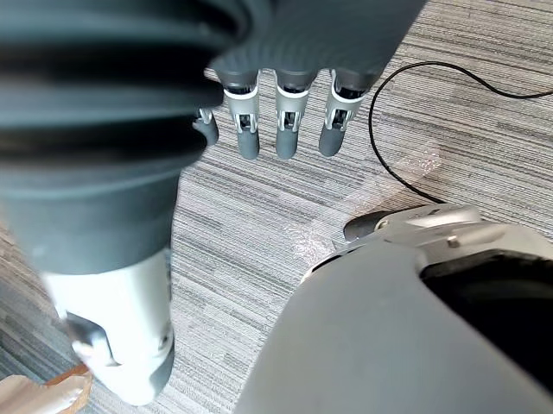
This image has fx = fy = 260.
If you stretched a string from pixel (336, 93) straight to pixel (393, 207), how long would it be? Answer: 47.5 centimetres
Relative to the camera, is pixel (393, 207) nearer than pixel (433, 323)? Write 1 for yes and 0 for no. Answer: 0
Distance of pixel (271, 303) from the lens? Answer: 60.8 centimetres
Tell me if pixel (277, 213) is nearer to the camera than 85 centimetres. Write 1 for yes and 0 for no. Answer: 1
